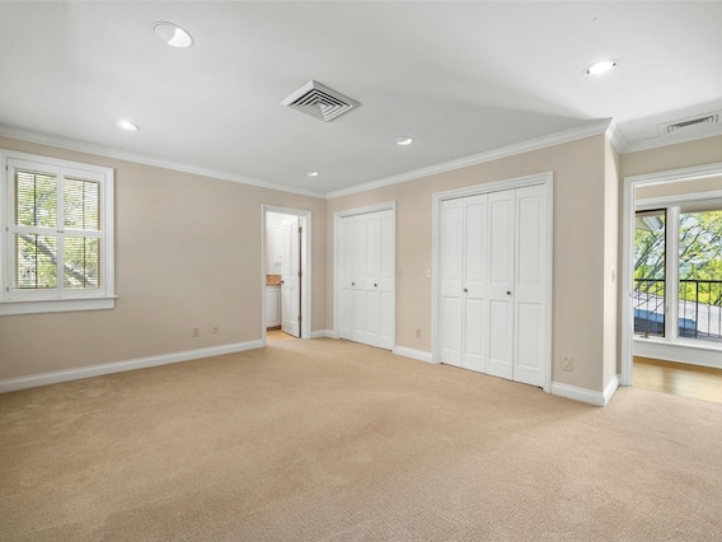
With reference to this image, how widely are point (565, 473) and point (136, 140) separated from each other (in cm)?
467

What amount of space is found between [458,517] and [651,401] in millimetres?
2643

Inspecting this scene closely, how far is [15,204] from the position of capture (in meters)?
3.55

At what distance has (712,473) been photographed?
2004 millimetres

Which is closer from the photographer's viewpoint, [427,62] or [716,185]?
[427,62]

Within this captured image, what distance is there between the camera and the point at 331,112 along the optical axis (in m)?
2.92

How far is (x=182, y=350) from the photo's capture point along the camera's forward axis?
181 inches

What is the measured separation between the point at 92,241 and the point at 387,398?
3.59m

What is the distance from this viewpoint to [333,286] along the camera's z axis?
240 inches

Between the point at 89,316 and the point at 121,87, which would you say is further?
the point at 89,316

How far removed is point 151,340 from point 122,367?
0.39 m

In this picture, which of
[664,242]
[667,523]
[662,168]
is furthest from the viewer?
[664,242]

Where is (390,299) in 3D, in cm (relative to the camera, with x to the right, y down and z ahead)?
(45, 42, 511)

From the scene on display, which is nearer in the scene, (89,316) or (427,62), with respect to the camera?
(427,62)

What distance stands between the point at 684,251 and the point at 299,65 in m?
5.60

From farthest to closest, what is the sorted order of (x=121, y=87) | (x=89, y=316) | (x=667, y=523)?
(x=89, y=316), (x=121, y=87), (x=667, y=523)

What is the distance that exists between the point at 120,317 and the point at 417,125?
12.7 feet

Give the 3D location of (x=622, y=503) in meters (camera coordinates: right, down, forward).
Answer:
(1.35, 1.20, 1.76)

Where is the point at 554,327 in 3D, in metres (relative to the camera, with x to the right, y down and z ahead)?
(1.91, 0.56, 3.38)

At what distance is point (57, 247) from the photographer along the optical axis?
3757 millimetres

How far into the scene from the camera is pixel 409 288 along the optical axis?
190 inches

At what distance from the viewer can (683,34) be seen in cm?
187

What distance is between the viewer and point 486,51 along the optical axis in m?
2.07
